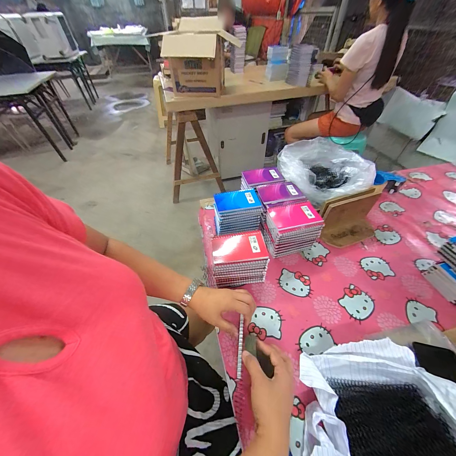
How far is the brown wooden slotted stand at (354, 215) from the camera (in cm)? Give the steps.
Edge pixels: (320, 239), (385, 185)
Physical size ≈ 26.0 cm
Size in pixels = √((385 − 320)² + (239 − 185)²) = 85 px
Focal length ≈ 200 px
Depth = focal length × physical size / size in pixels = 200 × 26.0 / 85 = 61.2 cm
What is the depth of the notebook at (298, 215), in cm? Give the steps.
Edge pixels: (267, 224), (322, 218)
Physical size ≈ 15.8 cm
Size in pixels = √((322 − 267)² + (224 − 218)²) = 55 px
Depth = focal length × physical size / size in pixels = 200 × 15.8 / 55 = 57.5 cm
